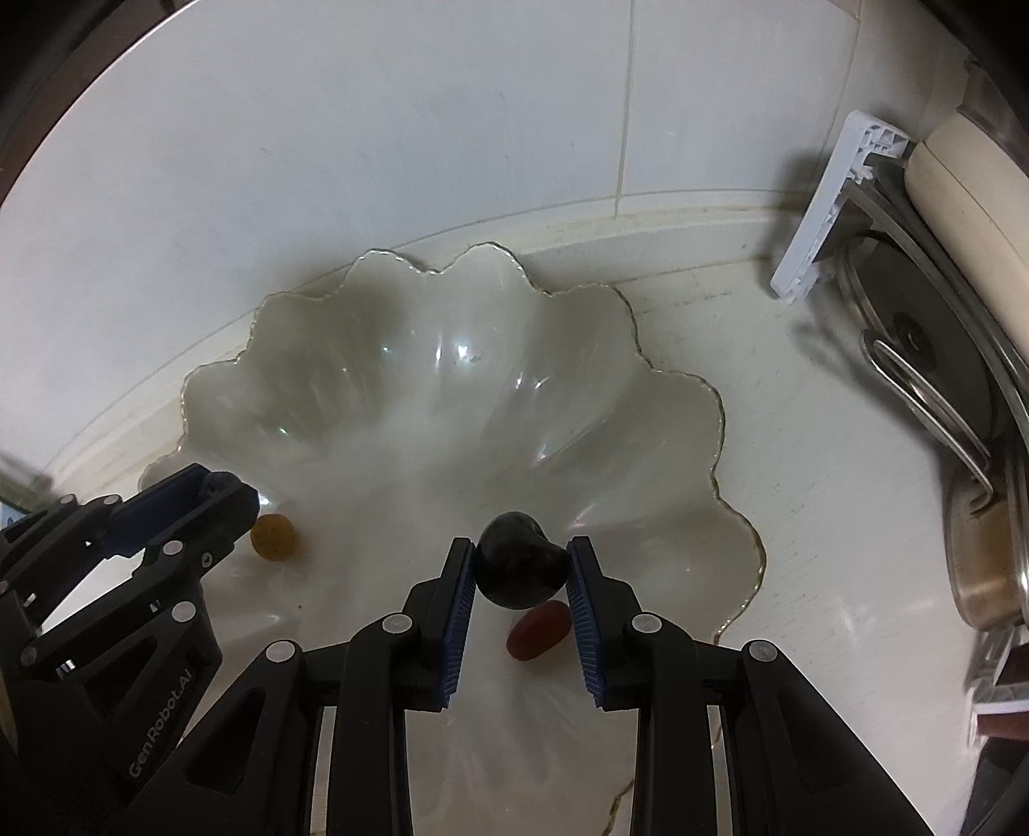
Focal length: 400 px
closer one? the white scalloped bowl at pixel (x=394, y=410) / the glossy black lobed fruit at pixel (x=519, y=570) the glossy black lobed fruit
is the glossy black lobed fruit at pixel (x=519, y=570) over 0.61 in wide yes
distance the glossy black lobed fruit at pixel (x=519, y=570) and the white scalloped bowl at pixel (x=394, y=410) approx. 136 mm
